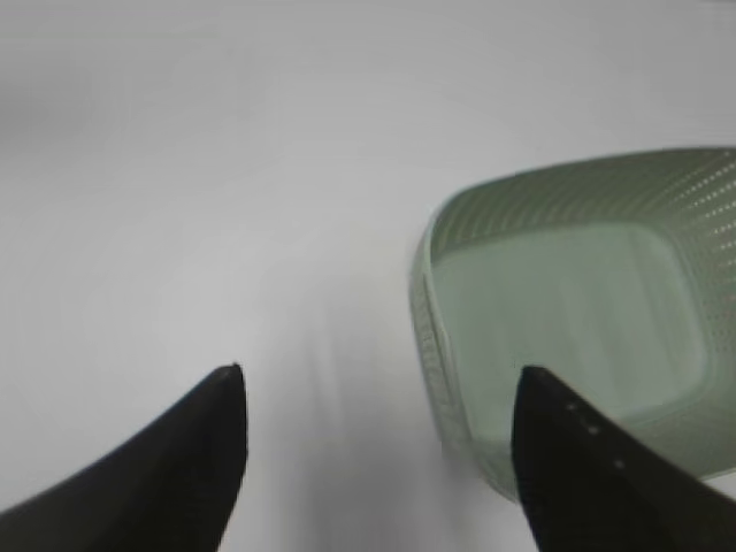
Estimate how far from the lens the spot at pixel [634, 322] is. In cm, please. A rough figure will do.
about 34 cm

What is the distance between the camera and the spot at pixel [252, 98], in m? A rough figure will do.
about 0.34 m

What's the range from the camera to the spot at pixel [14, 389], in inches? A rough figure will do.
about 11 in

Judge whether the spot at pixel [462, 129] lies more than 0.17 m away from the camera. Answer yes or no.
yes

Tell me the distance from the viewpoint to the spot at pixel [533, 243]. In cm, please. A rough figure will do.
about 34 cm

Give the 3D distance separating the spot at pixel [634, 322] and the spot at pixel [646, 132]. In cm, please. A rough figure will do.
about 13 cm

